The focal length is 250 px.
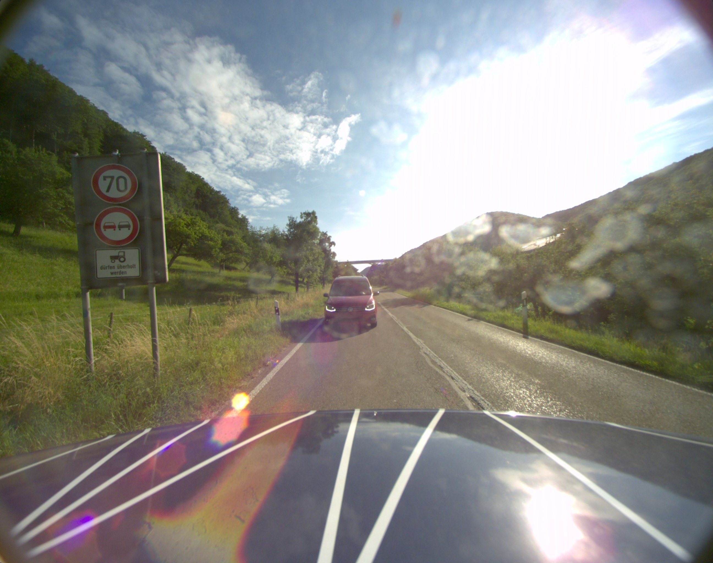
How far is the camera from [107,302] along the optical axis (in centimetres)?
1295

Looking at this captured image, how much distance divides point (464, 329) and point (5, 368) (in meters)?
10.2

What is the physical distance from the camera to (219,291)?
69.5 ft

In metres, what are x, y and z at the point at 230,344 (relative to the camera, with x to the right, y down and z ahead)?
(-3.06, 1.44, 6.00)

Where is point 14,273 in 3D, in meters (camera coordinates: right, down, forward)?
(-17.72, -0.58, 12.93)

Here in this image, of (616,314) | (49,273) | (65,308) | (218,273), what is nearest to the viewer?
(616,314)

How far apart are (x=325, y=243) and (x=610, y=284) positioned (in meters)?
39.4

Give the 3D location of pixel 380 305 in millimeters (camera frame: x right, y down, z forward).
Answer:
(1531, 1425, 17016)

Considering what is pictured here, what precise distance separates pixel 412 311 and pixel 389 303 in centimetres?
504

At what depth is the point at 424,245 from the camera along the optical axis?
83.5 ft

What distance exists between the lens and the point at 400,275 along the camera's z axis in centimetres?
4436

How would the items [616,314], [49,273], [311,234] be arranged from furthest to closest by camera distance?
[311,234]
[49,273]
[616,314]

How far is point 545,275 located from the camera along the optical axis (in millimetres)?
12464

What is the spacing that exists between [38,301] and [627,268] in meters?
22.5

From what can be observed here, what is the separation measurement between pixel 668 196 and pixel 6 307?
22736 mm

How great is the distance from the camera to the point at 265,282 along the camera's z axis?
104ft

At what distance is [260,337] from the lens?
709cm

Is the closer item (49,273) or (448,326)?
(448,326)

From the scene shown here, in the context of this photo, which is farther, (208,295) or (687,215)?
(208,295)

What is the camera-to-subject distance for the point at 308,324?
9.58 m

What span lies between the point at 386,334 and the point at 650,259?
280 inches

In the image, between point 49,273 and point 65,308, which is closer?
point 65,308

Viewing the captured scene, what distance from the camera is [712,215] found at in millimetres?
6493
